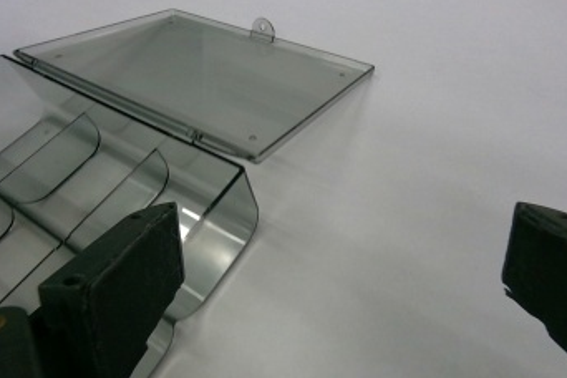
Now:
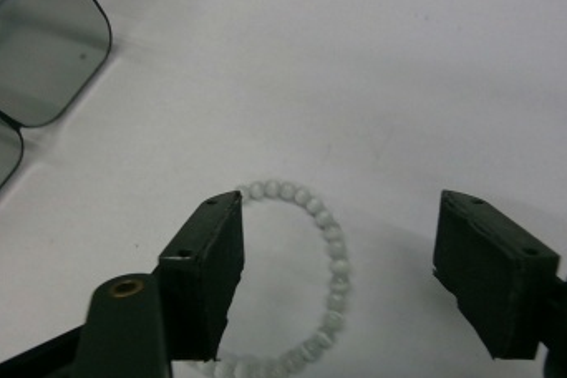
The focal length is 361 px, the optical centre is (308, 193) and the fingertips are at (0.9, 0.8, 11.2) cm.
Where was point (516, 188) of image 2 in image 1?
out of view
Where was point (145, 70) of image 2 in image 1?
[283, 257]
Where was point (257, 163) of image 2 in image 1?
out of view
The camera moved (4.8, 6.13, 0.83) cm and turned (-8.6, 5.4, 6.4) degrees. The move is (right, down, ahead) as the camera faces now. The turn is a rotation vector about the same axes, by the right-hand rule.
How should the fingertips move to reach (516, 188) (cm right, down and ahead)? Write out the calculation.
Same point in image 1: out of view, so can't triangulate
Estimated depth: about 12.5 cm
Right of the camera = (x - centre x) * depth / focal length = (516 - 308) * 12.5 / 361 = 7.2 cm
Down from the camera = (y - centre y) * depth / focal length = (188 - 193) * 12.5 / 361 = -0.2 cm
Offset = (right, down, depth) - fingertips = (7.2, -0.2, 12.5) - (0.9, 0.8, 11.2) = (6.3, -1.0, 1.3) cm
Between the fingers? no
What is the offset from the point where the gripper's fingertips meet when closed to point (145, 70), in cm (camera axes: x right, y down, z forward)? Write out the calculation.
Same point in image 1: (283, 257)
Lens distortion: small
With the camera's turn undone = (283, 257) rotated by (8.6, -5.4, -6.4) degrees = (253, 207)
Disparity in y = 207 - 70 = 137 px
Pixels from centre = 207 - 193 = 14 px
Depth = (focal length * move down - pixels from centre * move ahead) / disparity = (361 * 6.13 - 14 * 0.83) / 137 = (2212.93 - 11.62) / 137 = 2201.31 / 137 = 16.1 cm
Right of the camera = (x - centre x) * depth / focal length = (145 - 308) * 16.1 / 361 = -7.3 cm
Down from the camera = (y - centre y) * depth / focal length = (70 - 193) * 16.1 / 361 = -5.5 cm
Offset = (right, down, depth) - fingertips = (-7.3, -5.5, 16.1) - (0.9, 0.8, 11.2) = (-8.2, -6.3, 4.9) cm
Between the fingers? no
